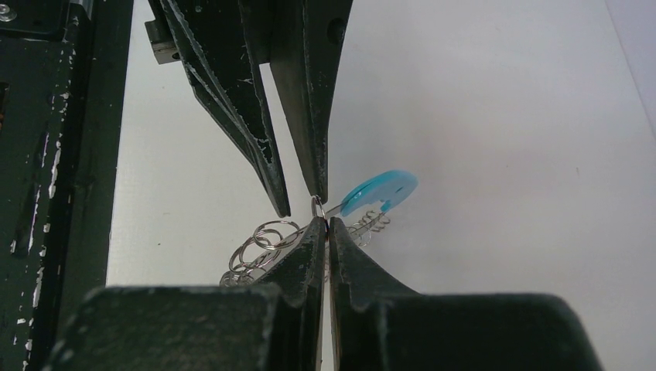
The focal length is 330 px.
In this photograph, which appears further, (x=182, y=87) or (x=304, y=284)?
(x=182, y=87)

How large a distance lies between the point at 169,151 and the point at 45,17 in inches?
6.22

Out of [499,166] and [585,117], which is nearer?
[499,166]

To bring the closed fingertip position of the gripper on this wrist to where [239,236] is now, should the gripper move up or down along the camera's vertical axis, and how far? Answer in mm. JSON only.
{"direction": "down", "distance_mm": 27}

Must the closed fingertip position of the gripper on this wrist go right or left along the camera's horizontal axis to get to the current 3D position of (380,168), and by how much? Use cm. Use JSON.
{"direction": "right", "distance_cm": 5.4}

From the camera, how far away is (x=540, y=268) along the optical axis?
369mm

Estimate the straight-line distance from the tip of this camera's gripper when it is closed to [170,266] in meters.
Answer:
0.180

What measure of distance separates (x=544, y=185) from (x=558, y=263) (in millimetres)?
93

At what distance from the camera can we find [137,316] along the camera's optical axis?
1.26 inches

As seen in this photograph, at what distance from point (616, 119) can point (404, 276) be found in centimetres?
41.9

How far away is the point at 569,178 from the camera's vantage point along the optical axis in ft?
1.377

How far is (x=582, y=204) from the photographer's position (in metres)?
0.413

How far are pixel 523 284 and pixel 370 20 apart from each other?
0.348 m

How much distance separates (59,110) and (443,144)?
370 mm

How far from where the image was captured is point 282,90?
0.508 feet

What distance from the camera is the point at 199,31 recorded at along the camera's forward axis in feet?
0.338

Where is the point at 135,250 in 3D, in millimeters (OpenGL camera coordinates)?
(-156, -51, -263)

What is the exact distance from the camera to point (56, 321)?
24.4 cm

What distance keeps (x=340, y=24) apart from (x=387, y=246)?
0.793 ft

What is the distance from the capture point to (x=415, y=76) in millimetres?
394

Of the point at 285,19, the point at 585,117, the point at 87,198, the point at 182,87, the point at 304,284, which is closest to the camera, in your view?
the point at 304,284

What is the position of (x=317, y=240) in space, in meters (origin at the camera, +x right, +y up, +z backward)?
(-0.005, -0.018, -0.112)

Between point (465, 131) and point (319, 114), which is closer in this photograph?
point (319, 114)

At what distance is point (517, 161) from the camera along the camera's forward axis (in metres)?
0.403

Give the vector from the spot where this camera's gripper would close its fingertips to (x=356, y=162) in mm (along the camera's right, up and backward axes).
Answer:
(28, 41, -191)

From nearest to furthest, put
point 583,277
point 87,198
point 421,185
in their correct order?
point 87,198 → point 421,185 → point 583,277

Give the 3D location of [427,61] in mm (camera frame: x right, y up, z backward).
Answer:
(118, 153, -407)
